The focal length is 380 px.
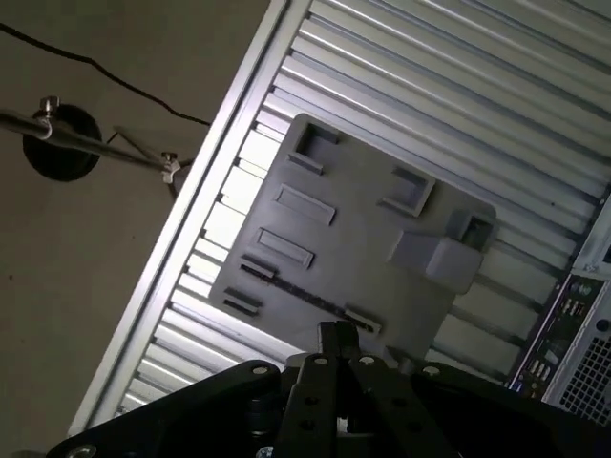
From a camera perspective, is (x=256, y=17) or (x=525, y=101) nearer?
(x=525, y=101)

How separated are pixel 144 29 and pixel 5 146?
1.843ft

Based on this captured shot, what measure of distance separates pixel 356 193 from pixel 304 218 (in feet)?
0.184

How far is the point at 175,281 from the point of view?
0.376 meters

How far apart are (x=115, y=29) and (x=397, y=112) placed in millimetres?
1148

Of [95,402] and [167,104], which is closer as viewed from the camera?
[95,402]

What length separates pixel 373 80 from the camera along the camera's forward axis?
0.367 metres

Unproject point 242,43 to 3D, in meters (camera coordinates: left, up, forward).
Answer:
(0.189, 0.568, 1.122)

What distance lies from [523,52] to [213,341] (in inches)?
16.34

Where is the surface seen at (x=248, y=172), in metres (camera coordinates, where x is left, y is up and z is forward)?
(0.057, 0.061, 0.376)

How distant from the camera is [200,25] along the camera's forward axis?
1.130 meters

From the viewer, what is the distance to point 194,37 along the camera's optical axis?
1.132 meters

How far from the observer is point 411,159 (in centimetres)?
36.8

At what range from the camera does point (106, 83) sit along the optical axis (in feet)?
3.776

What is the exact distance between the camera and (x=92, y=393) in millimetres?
378

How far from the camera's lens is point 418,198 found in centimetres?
33.1

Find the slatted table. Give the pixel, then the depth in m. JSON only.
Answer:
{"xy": [430, 86], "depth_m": 0.365}

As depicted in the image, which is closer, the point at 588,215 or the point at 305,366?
the point at 305,366
